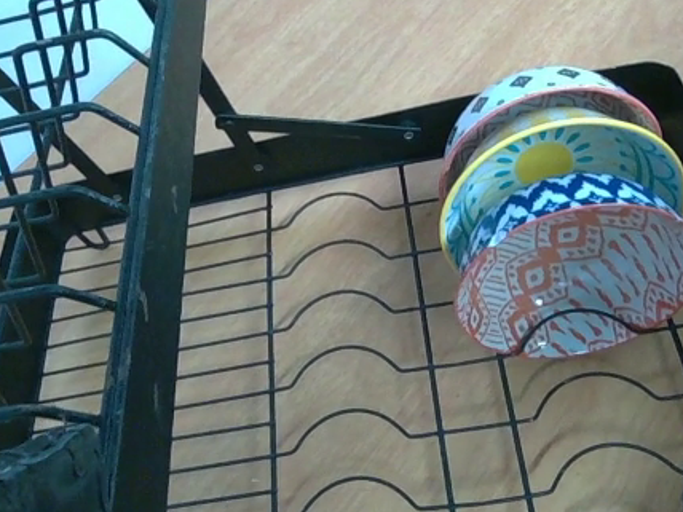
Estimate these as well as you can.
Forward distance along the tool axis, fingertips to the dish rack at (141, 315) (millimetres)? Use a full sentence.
The approach depth from the fingertips to the dish rack at (141, 315) is about 31 mm.
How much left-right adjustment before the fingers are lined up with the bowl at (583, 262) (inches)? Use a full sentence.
For the fingers to line up with the bowl at (583, 262), the hand should shift 4.0 in to the right.
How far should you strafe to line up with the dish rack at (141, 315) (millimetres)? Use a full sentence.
Laterally, the dish rack at (141, 315) lies away from the gripper tips by 49 mm to the left.
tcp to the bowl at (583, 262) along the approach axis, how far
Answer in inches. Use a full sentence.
The gripper's remaining advance to be level with the bowl at (583, 262) is 9.3 in.
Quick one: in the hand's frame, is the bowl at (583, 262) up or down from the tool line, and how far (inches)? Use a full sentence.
In the gripper frame, the vertical correction needed to align with the bowl at (583, 262) is 3.4 in down.
